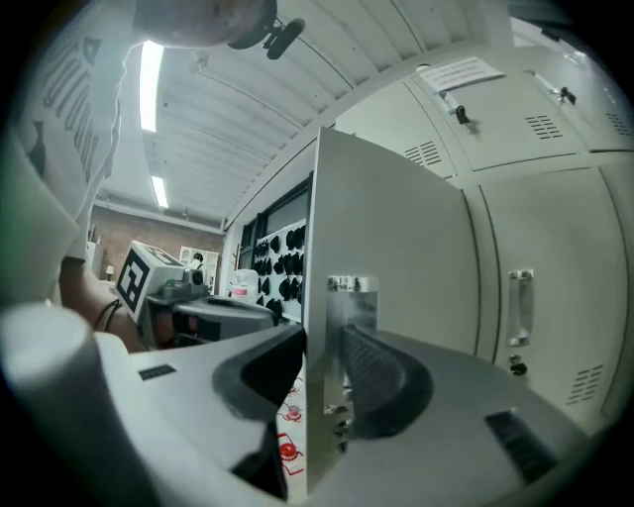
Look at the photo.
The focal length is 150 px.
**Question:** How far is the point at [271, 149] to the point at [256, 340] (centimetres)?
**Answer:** 226.6 centimetres

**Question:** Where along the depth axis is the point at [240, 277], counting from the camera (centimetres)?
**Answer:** 142.6 centimetres

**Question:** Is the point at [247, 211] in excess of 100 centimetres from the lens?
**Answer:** yes

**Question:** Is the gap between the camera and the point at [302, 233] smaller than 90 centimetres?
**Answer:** no

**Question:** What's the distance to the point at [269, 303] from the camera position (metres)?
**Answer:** 2.065 metres

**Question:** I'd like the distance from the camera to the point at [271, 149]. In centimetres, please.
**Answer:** 170.7 centimetres

